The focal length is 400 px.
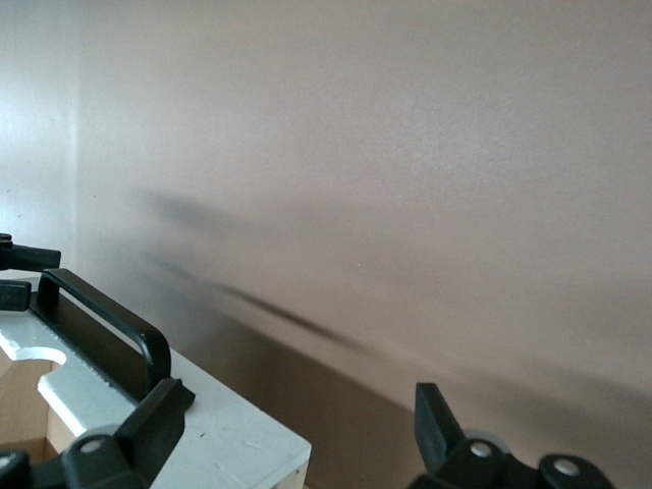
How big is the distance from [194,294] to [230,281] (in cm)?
6.5

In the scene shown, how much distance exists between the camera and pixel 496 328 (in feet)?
0.779

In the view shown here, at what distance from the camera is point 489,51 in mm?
228

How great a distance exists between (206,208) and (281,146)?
11.8 centimetres

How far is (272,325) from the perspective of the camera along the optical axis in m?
0.353

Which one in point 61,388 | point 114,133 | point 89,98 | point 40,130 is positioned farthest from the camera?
point 40,130

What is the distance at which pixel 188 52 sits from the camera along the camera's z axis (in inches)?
15.69

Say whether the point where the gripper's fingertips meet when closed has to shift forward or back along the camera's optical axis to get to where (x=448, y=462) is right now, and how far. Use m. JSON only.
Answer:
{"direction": "back", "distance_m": 0.065}

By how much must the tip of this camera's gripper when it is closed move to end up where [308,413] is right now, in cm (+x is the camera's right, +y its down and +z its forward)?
(-0.7, 8.2, 17.0)

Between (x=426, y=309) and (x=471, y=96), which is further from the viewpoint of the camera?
(x=426, y=309)

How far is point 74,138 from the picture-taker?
57.8 centimetres

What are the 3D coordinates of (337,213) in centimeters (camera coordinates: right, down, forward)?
(0.7, -2.5, 30.2)

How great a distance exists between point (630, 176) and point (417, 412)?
0.160 metres

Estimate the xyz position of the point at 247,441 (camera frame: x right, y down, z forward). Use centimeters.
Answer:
(-4.1, 9.8, 19.6)

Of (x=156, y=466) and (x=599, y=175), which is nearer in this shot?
(x=156, y=466)

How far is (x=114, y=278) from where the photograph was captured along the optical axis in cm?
53.6

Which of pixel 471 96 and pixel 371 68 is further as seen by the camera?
pixel 371 68

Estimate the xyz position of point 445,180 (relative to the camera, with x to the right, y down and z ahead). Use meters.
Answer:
(0.074, -0.041, 0.250)

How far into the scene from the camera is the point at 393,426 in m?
0.284

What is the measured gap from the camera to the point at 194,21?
390mm

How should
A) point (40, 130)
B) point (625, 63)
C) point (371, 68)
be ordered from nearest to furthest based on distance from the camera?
point (625, 63)
point (371, 68)
point (40, 130)

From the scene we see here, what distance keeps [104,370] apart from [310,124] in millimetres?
223

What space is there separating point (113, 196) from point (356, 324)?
0.397 metres

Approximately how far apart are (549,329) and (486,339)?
0.036 metres

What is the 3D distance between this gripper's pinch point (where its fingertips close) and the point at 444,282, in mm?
130

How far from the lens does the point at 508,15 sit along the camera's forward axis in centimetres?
22.1

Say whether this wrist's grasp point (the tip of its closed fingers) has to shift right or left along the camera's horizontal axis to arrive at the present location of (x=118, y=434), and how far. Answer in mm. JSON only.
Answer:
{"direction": "left", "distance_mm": 50}
